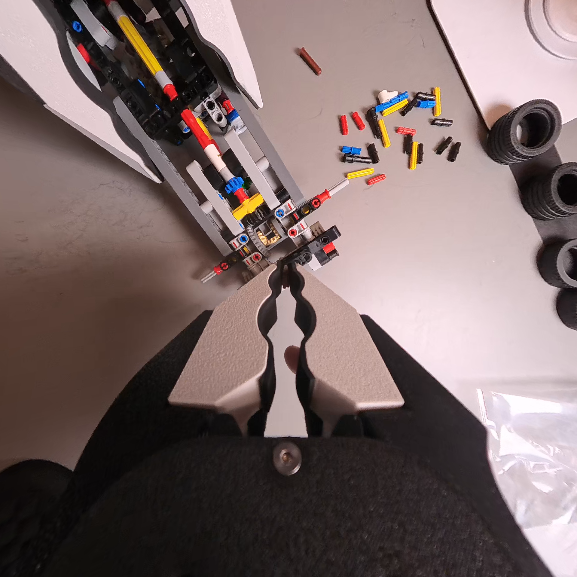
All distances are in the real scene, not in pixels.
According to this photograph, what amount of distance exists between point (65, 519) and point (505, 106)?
1.160 ft

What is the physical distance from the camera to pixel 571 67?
0.711 ft

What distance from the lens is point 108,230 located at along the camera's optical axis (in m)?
0.202

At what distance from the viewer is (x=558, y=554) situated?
19.6cm

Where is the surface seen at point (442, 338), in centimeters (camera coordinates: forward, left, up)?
(21.7, -13.8, -4.5)

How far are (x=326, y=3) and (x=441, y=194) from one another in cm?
19.3

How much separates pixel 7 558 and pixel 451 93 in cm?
51.5

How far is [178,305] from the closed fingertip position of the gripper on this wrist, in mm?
111

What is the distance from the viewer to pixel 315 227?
0.176 m

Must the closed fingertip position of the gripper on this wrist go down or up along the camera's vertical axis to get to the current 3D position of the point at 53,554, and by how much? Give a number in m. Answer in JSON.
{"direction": "down", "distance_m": 0.058}

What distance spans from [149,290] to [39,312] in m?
0.090

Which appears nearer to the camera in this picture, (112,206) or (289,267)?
(289,267)

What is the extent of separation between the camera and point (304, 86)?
0.209 metres

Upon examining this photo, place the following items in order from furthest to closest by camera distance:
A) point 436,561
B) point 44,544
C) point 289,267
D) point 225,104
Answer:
1. point 44,544
2. point 225,104
3. point 289,267
4. point 436,561

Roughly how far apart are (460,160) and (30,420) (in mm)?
428

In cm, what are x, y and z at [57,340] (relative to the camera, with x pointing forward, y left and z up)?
(20.0, 19.1, -4.3)

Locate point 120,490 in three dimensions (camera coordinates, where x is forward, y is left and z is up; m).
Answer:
(0.045, 0.031, -0.038)

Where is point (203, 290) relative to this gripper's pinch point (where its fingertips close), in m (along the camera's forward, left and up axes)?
(0.054, 0.073, -0.016)

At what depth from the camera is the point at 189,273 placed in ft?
0.675

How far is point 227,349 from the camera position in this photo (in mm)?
79

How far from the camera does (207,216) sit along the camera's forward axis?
0.173 meters

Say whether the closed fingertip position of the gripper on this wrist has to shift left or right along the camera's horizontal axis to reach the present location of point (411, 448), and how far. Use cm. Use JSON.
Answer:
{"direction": "right", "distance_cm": 2.8}

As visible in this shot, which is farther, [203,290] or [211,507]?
[203,290]

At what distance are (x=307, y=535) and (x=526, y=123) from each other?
0.321m

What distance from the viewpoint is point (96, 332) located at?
20.2 centimetres

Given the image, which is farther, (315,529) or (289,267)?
(289,267)

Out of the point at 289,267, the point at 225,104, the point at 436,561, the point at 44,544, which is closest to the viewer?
the point at 436,561
